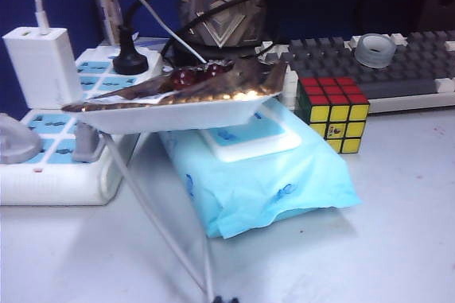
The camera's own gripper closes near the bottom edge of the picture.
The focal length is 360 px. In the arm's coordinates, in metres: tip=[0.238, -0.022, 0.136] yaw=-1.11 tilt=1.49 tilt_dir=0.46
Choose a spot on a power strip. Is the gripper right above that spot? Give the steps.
Power strip: at (48, 147)
Spot straight below the gripper: below the picture
Gap right in the picture: about -0.168 m
Gap up in the picture: about 0.192 m
Picture right, in the arm's axes = (cos(yaw), sin(yaw)) = (cos(-1.11), sin(-1.11)) = (0.445, -0.896)
Picture up, in the arm's axes = (-sin(yaw), cos(yaw)) = (0.896, 0.445)
Move = gap right * picture right + gap up * picture up = -0.168 * (0.445, -0.896) + 0.192 * (0.896, 0.445) = (0.097, 0.236) m
New position = tip + move = (0.238, -0.022) + (0.097, 0.236) = (0.335, 0.214) m
Length of the move = sqrt(0.097^2 + 0.236^2) = 0.255 m
Lined up (within 0.02 m)? 0.255 >= 0.02, so no
